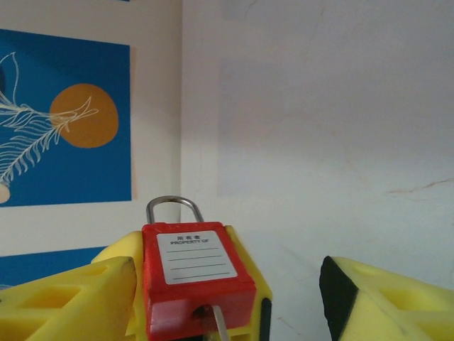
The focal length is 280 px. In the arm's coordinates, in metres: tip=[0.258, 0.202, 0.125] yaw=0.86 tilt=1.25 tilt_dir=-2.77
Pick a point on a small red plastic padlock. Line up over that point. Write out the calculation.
Small red plastic padlock: pixel (194, 270)
Going straight down, the gripper lands at: (450, 240)
Error right in the image ~ -0.013 m
Error up in the image ~ -0.003 m
Image right, in the arm's axes = (cos(yaw), sin(yaw)) = (cos(0.86), sin(0.86)) = (0.652, 0.758)
Image up, in the arm's axes = (-sin(yaw), cos(yaw)) = (-0.758, 0.652)
Move = error right * image right + error up * image up = -0.013 * (0.652, 0.758) + (-0.003) * (-0.758, 0.652) = (-0.006, -0.012) m
Target = tip + move = (0.258, 0.202) + (-0.006, -0.012) = (0.252, 0.190) m
Distance to move = sqrt((-0.006)**2 + (-0.012)**2) = 0.013 m
Lined up already (within 0.02 m)? 0.013 < 0.02, so yes
